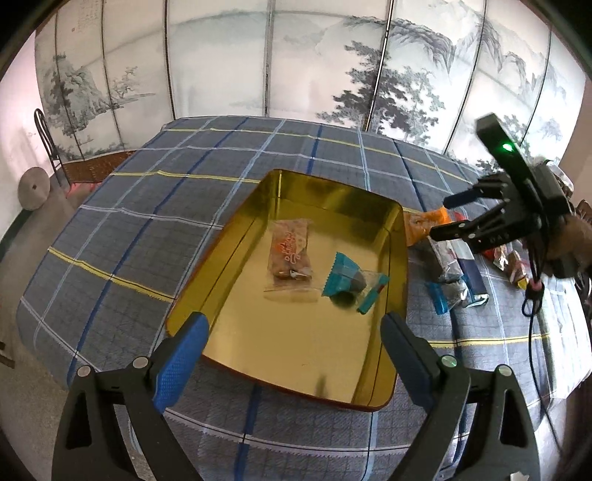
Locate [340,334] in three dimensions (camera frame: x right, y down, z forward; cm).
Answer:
(4.3, 7.9, 20.5)

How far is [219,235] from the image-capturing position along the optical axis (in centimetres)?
20.7

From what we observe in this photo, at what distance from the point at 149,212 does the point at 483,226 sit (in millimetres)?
422

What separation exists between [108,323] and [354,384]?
0.262 meters

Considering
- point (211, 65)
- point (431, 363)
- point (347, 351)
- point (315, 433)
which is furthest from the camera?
point (211, 65)

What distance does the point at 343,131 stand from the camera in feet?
1.773

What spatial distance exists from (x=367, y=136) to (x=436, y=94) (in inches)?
26.84

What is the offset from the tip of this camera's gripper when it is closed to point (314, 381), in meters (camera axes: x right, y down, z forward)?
(0.017, 0.079, 0.045)

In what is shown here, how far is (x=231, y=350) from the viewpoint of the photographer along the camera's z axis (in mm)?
188

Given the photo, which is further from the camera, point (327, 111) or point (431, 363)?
point (327, 111)

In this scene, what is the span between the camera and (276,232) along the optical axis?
0.251m

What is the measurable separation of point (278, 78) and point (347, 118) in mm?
375

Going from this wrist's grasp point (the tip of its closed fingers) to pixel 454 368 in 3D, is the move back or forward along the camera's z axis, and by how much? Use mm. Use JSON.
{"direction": "back", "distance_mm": 71}

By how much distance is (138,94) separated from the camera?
803mm

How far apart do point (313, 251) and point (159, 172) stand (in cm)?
32.9

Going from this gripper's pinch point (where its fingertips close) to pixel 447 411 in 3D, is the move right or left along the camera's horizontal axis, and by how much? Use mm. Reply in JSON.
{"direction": "right", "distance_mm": 45}

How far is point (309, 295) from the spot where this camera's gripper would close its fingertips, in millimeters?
101

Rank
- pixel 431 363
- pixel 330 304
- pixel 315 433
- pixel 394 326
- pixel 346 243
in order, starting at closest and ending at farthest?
pixel 431 363 → pixel 394 326 → pixel 315 433 → pixel 330 304 → pixel 346 243

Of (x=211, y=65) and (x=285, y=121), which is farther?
(x=211, y=65)

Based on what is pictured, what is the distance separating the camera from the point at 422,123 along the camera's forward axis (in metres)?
0.875

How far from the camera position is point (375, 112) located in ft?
2.847

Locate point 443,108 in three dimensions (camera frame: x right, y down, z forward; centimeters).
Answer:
(74.0, -70.9, 78.8)

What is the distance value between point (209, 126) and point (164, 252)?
1.419 ft

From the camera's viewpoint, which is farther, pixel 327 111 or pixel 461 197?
pixel 327 111

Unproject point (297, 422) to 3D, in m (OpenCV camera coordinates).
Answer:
(0.002, 0.141, 0.149)

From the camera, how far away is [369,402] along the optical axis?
0.519 ft

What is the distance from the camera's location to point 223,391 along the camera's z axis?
160 millimetres
